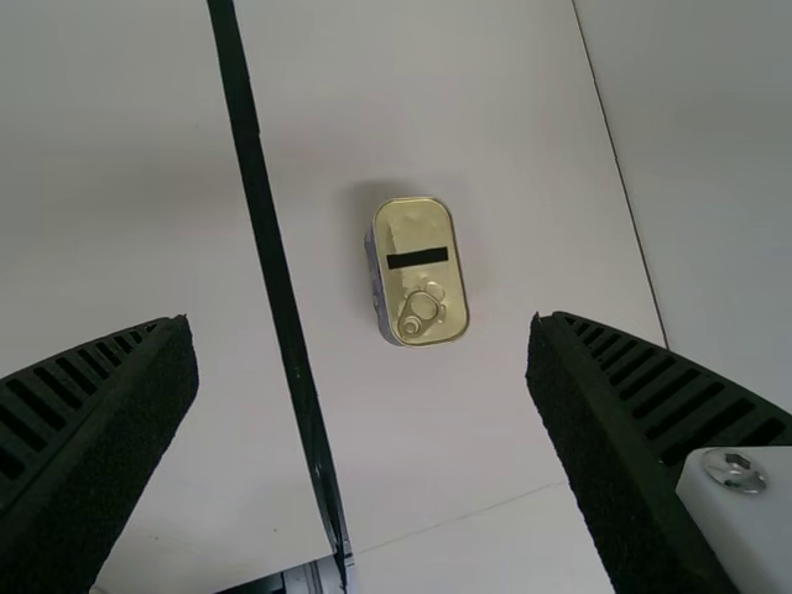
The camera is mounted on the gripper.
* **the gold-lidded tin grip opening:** 6.0 cm
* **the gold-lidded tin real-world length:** 9.9 cm
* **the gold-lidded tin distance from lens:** 32.8 cm
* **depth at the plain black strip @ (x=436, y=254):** 33.1 cm
